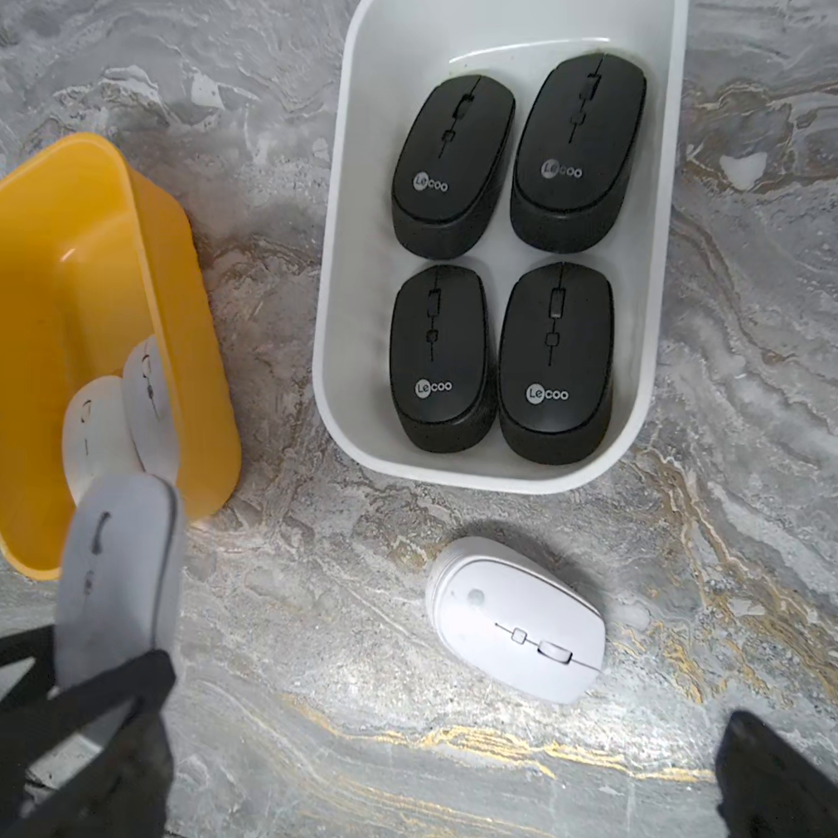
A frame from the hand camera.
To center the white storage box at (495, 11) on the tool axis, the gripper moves 2.1 cm to the right and 14.3 cm up.
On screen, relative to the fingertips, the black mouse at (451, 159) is higher.
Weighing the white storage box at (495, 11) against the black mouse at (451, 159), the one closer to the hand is the black mouse.
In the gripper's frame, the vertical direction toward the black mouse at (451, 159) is up.
